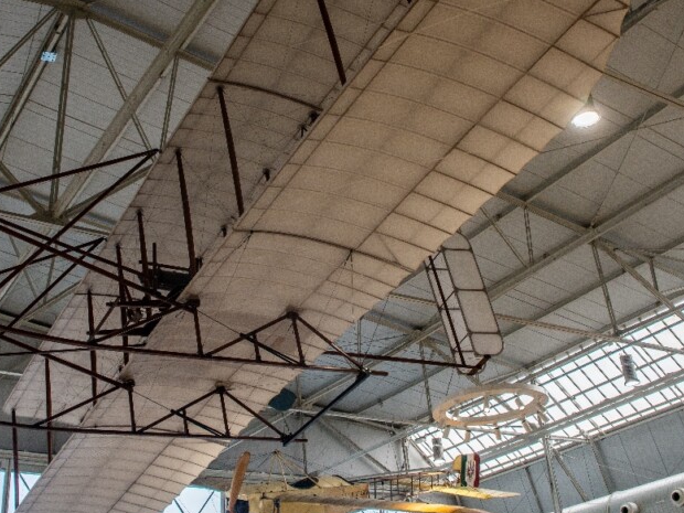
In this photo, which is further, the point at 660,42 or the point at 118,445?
the point at 660,42

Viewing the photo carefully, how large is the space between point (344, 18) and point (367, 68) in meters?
1.38

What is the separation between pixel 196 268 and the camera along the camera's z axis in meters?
9.79

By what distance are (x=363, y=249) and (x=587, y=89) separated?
11.0ft

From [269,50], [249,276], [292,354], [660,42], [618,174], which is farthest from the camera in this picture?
[618,174]

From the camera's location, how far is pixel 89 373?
9.73 meters

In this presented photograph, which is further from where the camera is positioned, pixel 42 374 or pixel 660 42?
pixel 660 42

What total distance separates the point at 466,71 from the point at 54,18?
36.3 ft

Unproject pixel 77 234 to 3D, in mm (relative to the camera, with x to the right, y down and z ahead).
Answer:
(-7427, -633, 22328)

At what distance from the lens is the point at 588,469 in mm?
33172

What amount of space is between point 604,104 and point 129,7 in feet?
35.0

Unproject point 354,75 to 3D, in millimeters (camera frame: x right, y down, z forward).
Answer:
(110, -1596, 6982)

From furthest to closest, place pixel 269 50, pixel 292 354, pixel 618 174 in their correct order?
1. pixel 618 174
2. pixel 292 354
3. pixel 269 50

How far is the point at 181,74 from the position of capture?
55.9ft

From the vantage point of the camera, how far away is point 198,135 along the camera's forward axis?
911 centimetres

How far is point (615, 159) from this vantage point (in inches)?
803

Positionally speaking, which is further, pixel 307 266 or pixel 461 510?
pixel 461 510

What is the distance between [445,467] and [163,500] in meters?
22.0

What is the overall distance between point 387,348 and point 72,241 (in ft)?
40.0

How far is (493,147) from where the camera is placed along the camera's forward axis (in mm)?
8237

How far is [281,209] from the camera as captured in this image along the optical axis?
8616 millimetres

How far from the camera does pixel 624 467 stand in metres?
31.8

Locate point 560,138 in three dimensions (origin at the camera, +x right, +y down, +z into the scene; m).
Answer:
(5.35, -2.91, 19.74)
